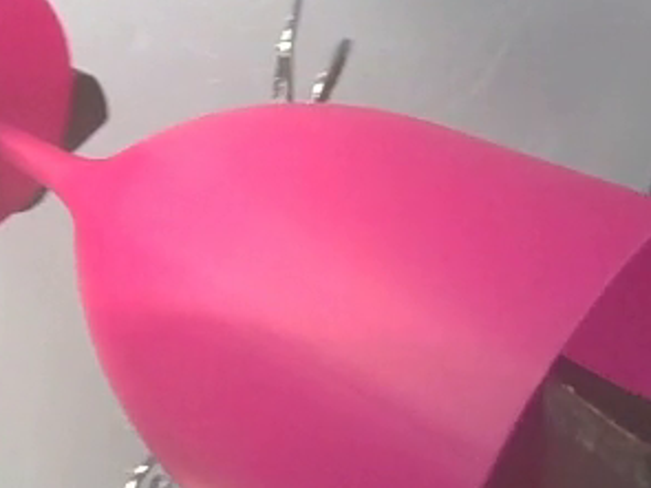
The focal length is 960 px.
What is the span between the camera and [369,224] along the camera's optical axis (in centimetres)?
13.7

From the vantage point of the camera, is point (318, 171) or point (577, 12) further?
point (577, 12)

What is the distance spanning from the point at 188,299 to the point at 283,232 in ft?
0.06

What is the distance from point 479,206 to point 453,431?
0.03 metres

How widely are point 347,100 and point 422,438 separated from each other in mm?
683

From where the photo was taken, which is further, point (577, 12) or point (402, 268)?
point (577, 12)

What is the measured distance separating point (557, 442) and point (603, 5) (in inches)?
29.67

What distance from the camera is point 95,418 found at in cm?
80.4

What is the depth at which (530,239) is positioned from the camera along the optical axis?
13.1 centimetres

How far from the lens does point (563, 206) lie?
138 millimetres

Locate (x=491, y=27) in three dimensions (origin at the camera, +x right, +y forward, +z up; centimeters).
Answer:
(13.1, 79.4, 17.6)

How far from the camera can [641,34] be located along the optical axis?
81.6 centimetres

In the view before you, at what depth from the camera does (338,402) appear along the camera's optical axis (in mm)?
126

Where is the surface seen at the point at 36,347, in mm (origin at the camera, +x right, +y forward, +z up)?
(-243, 782, -87)

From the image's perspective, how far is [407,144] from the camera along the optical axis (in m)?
0.15

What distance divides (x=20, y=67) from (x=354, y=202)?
0.396 feet

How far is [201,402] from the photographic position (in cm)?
13.9

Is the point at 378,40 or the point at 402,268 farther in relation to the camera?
the point at 378,40

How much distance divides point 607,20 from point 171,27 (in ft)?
1.17

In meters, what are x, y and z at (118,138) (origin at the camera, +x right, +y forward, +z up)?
(-0.170, 0.763, 0.086)

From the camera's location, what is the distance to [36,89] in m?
0.23
